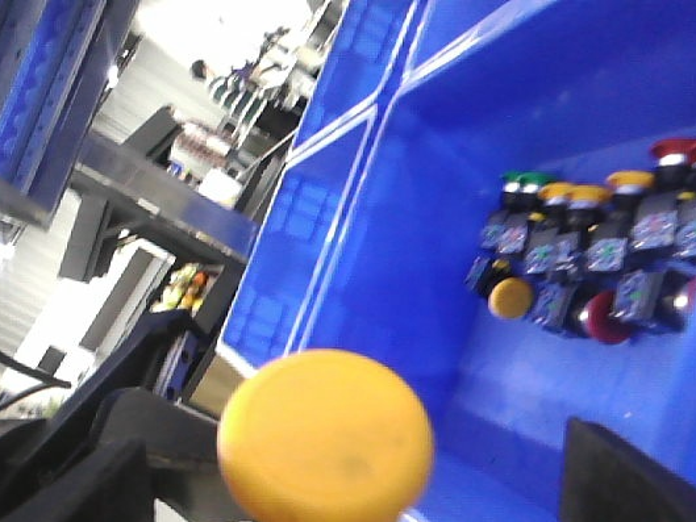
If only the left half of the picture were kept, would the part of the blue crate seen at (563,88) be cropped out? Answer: yes
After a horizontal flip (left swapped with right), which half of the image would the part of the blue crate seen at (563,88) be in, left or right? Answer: left
